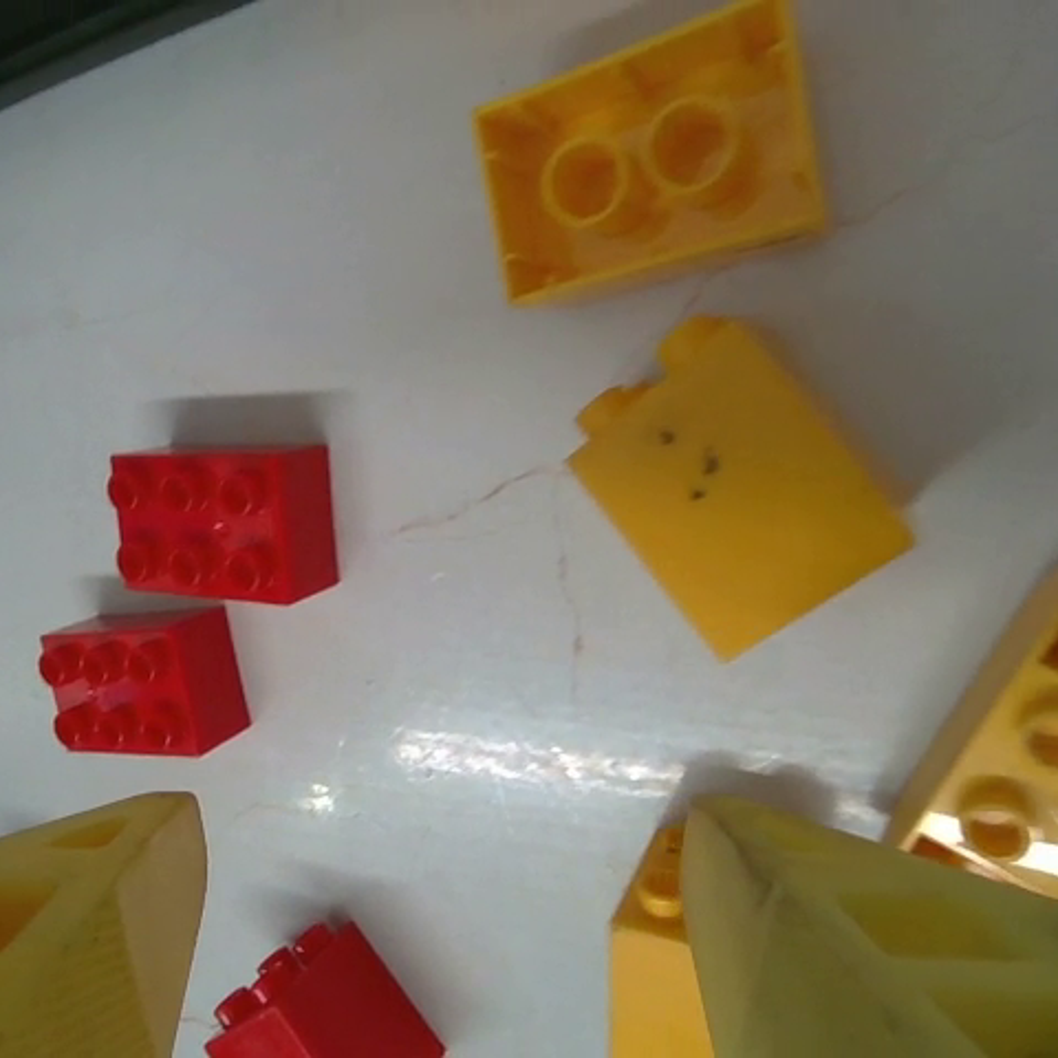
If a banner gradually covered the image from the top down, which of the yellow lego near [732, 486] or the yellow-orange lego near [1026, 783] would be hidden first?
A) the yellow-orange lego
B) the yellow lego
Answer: B) the yellow lego
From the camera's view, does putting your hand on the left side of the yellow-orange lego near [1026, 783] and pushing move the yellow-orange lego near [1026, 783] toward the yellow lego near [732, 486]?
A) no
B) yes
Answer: A) no
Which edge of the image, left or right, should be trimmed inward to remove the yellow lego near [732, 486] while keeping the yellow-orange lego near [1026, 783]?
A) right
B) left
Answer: B) left
